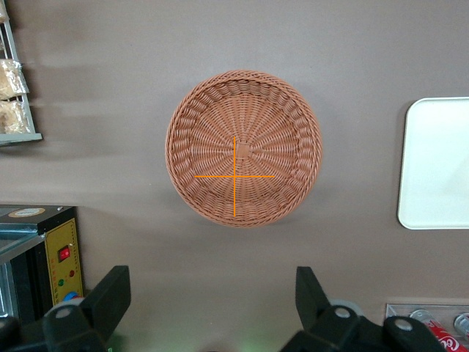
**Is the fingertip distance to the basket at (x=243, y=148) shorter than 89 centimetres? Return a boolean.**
True

